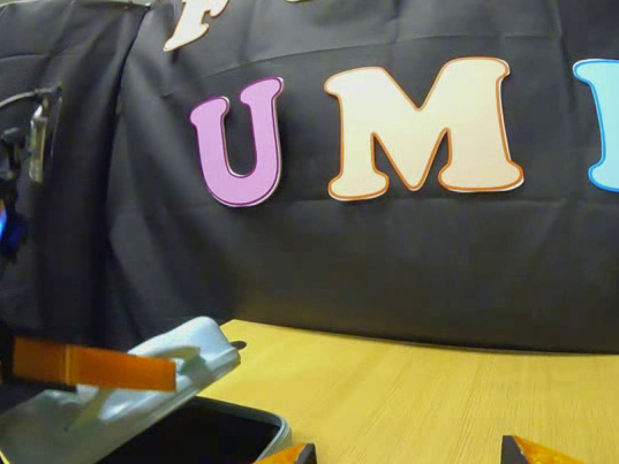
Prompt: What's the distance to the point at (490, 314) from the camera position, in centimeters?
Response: 61.7cm

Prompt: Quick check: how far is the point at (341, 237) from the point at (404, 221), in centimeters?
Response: 13.4cm

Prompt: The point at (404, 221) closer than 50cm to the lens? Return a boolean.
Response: false

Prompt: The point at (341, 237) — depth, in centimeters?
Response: 74.4cm

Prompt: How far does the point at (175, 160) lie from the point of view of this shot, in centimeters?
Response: 95.0cm

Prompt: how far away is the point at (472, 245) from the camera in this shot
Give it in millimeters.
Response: 623mm

